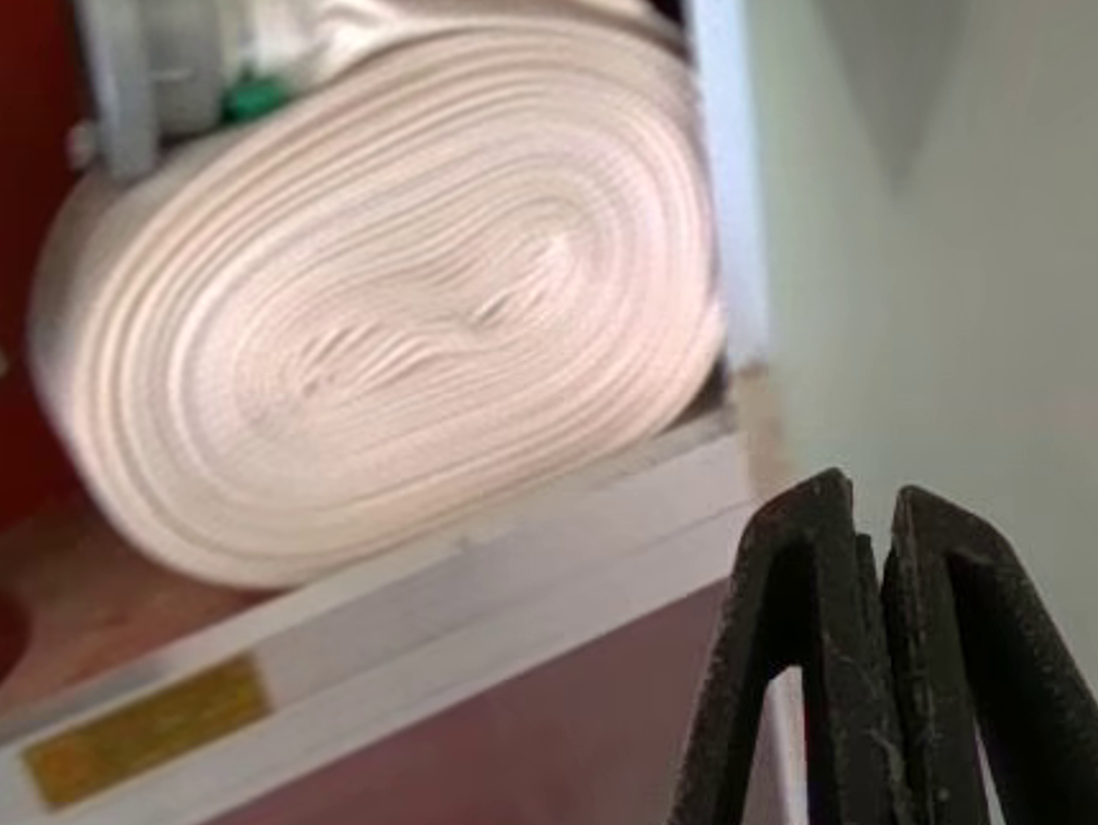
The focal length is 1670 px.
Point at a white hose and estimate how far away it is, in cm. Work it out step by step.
Pixel: (381, 312)
Endpoints: (62, 214), (712, 358)
Size in pixels = sqrt((712 - 62)^2 + (358 - 214)^2) = 666 px
Actual size: about 26.3 cm
Distance from the camera = focal length * actual size / size in pixels = 1670 * 26.3 / 666 = 65.9 cm
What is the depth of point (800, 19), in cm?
56.1
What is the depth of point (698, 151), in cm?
66.6
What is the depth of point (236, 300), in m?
0.614
